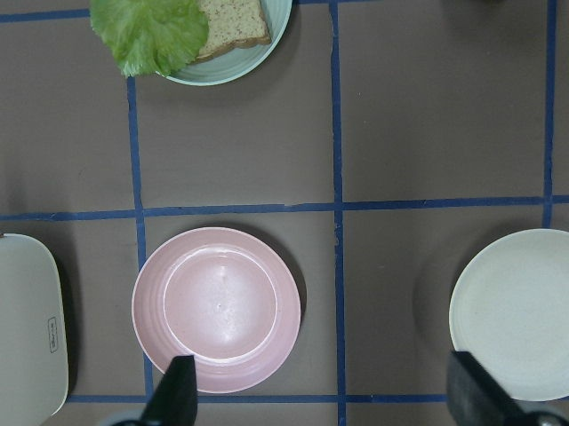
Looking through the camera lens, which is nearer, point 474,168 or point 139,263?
point 474,168

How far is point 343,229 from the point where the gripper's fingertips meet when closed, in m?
0.35

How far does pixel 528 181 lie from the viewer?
482mm

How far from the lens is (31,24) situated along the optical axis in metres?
0.50

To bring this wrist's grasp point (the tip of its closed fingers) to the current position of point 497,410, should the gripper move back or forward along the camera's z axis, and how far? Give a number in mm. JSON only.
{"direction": "back", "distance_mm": 47}

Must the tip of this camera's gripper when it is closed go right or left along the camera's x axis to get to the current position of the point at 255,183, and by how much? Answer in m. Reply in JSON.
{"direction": "left", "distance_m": 0.050}

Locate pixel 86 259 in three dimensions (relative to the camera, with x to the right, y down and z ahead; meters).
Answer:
(-0.252, 0.057, 0.519)

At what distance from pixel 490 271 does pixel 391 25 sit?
30.9 cm

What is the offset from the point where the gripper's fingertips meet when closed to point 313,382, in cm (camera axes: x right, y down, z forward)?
(2.1, 15.4, 35.7)

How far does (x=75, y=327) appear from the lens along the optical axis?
52.7 centimetres

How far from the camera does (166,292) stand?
51.7cm

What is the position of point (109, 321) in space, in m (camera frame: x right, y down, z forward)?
(-0.225, 0.136, 0.525)

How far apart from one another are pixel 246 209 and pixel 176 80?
0.17 meters

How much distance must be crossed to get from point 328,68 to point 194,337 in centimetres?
36.9

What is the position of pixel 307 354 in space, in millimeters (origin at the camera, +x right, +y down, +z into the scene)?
(25, 175, 515)

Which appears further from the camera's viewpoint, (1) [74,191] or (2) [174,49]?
(1) [74,191]

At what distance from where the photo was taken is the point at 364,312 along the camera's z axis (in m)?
0.51

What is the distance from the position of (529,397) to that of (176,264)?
1.480ft

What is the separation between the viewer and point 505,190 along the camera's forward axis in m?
0.48

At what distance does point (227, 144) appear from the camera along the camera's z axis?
1.636 ft

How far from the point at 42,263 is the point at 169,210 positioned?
0.16 meters

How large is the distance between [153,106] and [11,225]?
0.783ft

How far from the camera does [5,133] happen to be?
0.51 m

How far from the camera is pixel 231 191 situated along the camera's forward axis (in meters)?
0.50

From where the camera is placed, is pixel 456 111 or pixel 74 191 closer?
pixel 456 111
